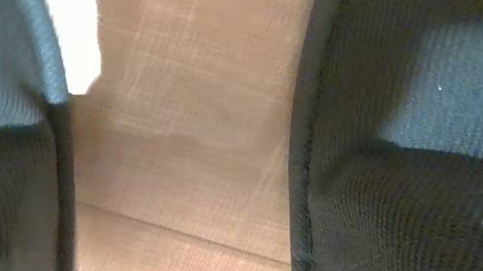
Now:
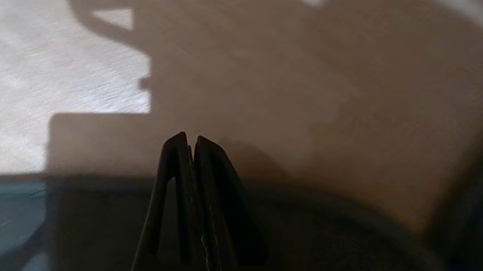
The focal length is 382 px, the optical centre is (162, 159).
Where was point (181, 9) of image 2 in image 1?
out of view
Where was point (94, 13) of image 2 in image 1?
out of view
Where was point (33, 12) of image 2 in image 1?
out of view
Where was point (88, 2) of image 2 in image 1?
out of view
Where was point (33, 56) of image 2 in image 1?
out of view
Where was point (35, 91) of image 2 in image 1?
out of view
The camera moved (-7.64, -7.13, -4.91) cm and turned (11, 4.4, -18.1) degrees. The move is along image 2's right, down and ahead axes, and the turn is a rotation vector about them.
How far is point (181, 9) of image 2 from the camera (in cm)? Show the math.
Same point in image 1: out of view, so can't triangulate
Depth by eye ≈ 12.8 cm
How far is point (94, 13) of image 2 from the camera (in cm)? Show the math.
Same point in image 1: out of view, so can't triangulate
Depth by eye ≈ 12.9 cm
